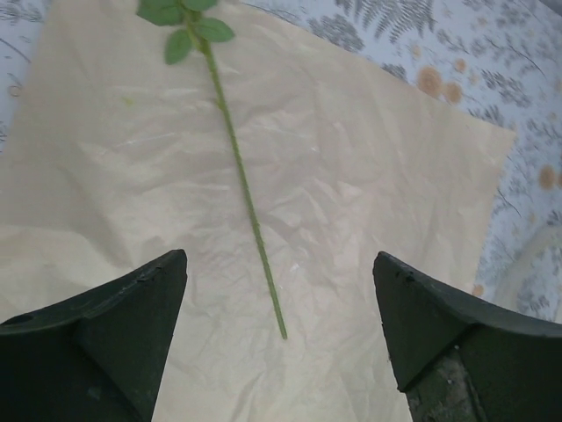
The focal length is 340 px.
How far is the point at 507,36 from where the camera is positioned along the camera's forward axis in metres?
0.465

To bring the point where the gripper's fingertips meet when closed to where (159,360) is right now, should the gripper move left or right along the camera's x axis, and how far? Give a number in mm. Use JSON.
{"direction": "left", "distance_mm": 41}

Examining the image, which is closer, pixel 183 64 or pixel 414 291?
pixel 414 291

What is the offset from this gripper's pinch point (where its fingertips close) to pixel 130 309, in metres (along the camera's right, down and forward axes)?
(-0.040, 0.007, -0.055)

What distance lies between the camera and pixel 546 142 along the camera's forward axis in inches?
20.06

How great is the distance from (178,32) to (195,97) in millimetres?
55

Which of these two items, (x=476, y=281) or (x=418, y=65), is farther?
(x=476, y=281)

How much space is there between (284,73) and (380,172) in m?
0.155

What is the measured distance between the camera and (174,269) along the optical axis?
0.434ft

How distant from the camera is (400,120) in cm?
40.4

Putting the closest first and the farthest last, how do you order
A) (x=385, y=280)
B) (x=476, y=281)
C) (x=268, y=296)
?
(x=385, y=280)
(x=268, y=296)
(x=476, y=281)

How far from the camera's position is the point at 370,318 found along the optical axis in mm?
408

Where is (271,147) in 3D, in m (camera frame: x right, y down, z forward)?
(-0.011, -0.068, 0.348)

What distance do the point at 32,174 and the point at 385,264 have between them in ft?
0.944

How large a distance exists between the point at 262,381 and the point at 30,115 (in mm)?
328

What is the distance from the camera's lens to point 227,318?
34.4 cm

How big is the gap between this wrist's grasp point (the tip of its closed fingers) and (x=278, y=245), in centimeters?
20.9

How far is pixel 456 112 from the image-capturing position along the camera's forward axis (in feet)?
1.437

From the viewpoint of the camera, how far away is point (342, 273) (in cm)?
39.0

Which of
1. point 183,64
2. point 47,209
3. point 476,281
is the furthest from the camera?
point 476,281

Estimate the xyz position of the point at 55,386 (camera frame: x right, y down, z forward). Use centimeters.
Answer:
(-4.4, 3.3, 6.5)

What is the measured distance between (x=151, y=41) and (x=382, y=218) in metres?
0.300

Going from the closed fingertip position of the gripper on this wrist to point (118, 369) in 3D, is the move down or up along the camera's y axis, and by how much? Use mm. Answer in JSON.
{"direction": "down", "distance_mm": 21}

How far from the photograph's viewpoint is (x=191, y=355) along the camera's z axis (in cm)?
33.4

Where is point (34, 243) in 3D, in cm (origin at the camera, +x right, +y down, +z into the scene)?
(-20.4, 2.4, 27.9)

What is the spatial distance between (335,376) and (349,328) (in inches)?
2.29

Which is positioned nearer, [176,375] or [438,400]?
[438,400]
